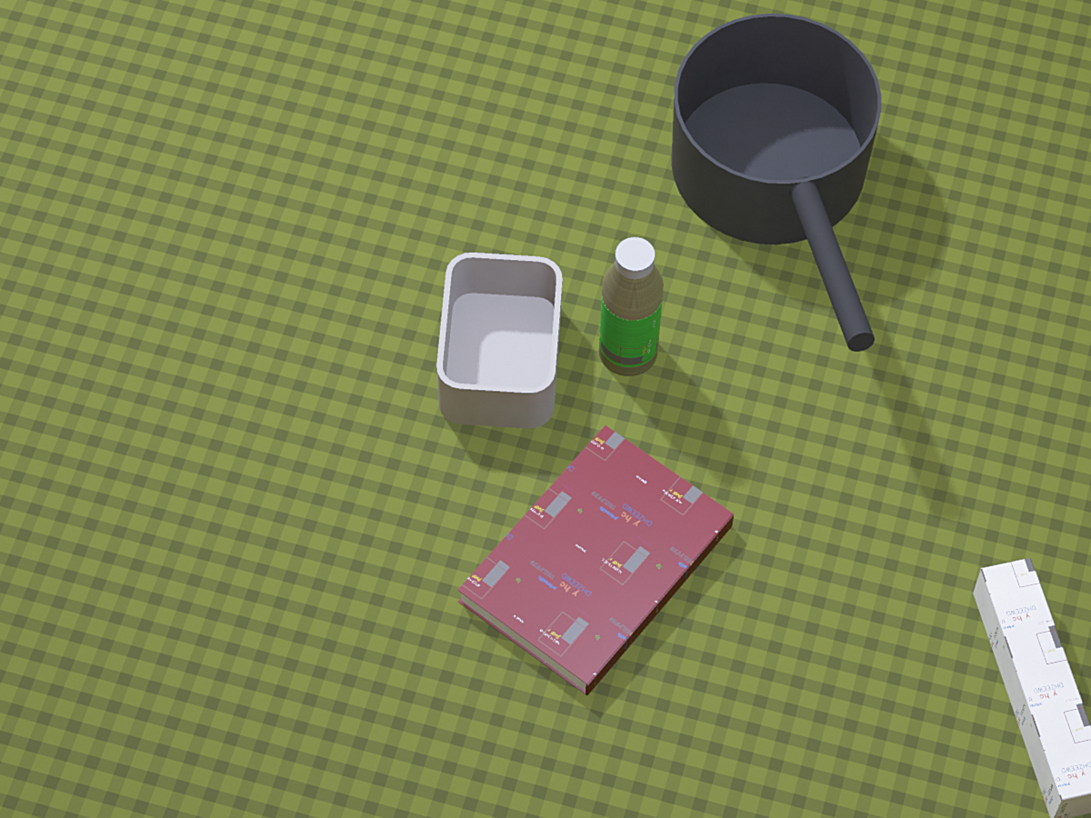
Report the depth value at the book seen at [595, 559]. Answer: 2.23 metres
Report the depth value at the bin seen at [499, 340]. Answer: 2.35 metres
Report the depth value at the pot seen at [779, 141]. Answer: 2.45 metres
Report the depth value at the bottle seen at [631, 310]. Answer: 2.25 metres
Report the depth value at pixel [532, 524]. Answer: 2.25 metres
Report the depth value at pixel [727, 777]. Answer: 2.17 metres
